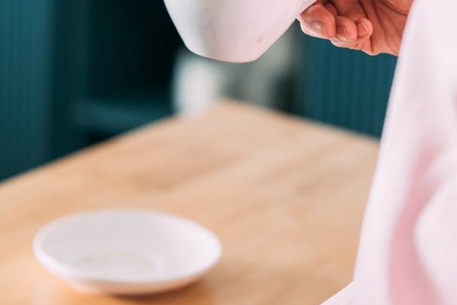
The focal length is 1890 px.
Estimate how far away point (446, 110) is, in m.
1.117
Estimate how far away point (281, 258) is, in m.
1.490
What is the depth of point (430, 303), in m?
1.131
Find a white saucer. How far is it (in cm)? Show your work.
Position in the image: (126, 250)
Edge pixels: (33, 248), (221, 252)
Size in the image = √((221 - 33)² + (252 - 248)²) = 188 px
Real size ≈ 14.6 cm
Distance from the camera = focal length × real size / size in the image = 1890 × 14.6 / 188 = 146.8 cm
